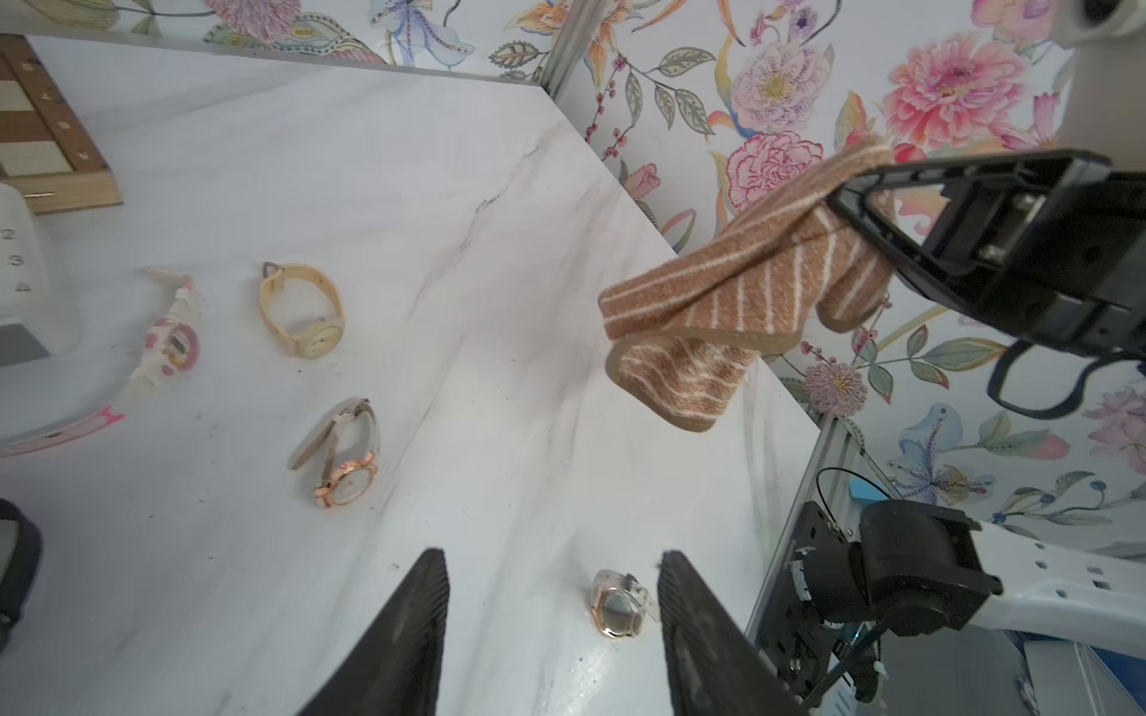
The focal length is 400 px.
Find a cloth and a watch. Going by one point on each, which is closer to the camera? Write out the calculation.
Cloth: pixel (722, 306), depth ≈ 20.6 cm
Watch: pixel (316, 341), depth ≈ 28.5 cm
Depths: 20.6 < 28.5
Answer: cloth
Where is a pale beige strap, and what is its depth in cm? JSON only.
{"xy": [276, 274], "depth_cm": 29.2}
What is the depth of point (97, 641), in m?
0.183
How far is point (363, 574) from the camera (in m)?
0.243
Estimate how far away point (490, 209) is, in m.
0.467
